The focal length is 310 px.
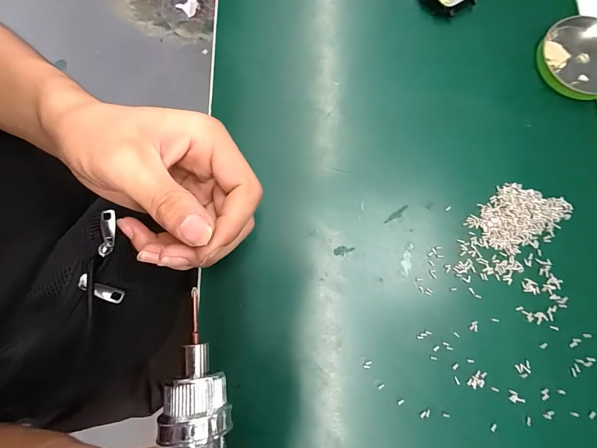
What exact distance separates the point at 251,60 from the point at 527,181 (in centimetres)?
23.2

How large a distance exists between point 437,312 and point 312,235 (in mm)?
98

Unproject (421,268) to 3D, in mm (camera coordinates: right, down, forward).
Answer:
(85, 30, 219)

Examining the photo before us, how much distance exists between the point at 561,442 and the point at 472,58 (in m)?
0.269

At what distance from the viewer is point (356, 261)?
0.222 meters

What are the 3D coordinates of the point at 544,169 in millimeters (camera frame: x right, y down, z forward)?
(179, -40, 226)

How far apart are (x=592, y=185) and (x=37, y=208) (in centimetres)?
43.2

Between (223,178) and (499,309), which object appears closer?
(223,178)

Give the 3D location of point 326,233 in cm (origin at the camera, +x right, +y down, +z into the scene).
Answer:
(2.0, 0.7, 22.3)

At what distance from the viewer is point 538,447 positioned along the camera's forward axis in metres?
0.201

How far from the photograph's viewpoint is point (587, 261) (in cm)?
21.7

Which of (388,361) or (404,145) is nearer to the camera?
(388,361)

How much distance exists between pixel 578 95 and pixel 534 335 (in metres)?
0.180

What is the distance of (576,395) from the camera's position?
0.205 m

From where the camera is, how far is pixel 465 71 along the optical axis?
23.9 cm

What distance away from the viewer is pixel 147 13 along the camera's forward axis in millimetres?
1025

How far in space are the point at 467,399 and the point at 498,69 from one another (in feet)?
0.800

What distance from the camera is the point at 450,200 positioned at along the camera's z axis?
224mm

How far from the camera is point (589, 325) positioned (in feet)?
0.690

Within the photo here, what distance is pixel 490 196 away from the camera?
0.735ft

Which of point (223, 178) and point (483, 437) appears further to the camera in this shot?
point (483, 437)
